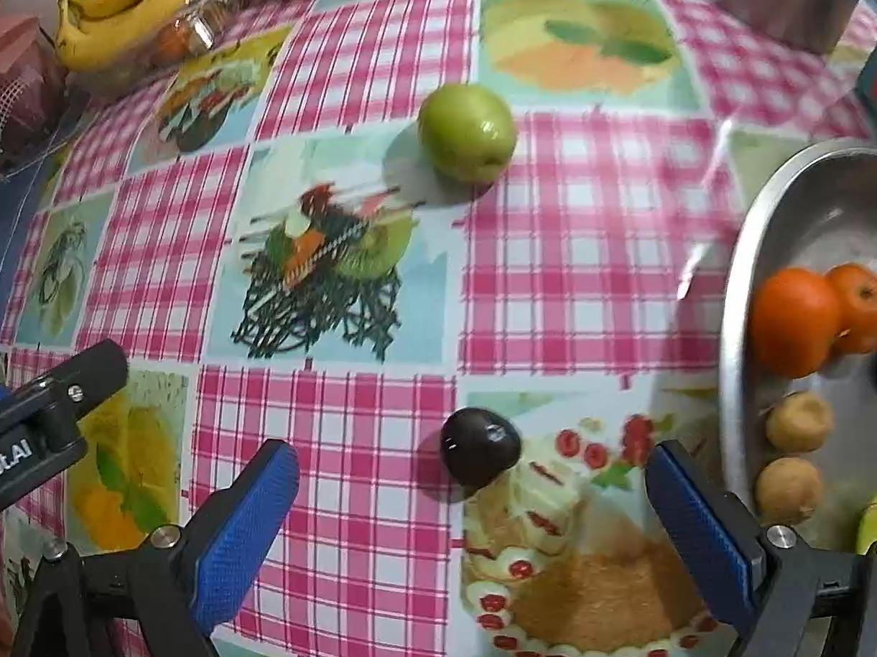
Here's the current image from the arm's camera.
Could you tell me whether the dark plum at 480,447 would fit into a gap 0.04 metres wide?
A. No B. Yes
B.
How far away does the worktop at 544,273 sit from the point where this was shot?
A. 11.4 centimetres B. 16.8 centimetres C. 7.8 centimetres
B.
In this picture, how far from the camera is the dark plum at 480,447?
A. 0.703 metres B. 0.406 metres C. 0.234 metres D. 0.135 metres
D.
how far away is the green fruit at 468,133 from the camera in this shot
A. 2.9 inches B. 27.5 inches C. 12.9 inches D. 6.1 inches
D.
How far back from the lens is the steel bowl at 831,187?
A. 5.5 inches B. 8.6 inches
A.
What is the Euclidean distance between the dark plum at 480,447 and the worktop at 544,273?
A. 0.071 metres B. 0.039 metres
A.
